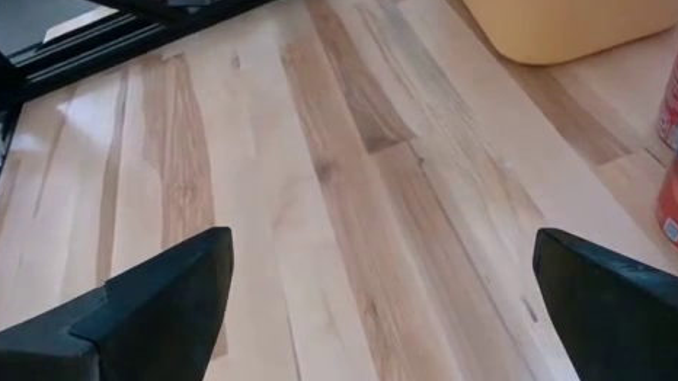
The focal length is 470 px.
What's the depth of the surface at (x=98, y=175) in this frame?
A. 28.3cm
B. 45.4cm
B. 45.4cm
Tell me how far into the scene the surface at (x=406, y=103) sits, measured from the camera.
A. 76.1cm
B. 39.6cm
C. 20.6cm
B. 39.6cm
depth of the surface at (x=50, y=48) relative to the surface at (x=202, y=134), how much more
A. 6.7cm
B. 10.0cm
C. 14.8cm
C. 14.8cm
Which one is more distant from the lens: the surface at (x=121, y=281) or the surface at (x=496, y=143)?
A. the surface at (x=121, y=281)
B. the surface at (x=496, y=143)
B. the surface at (x=496, y=143)
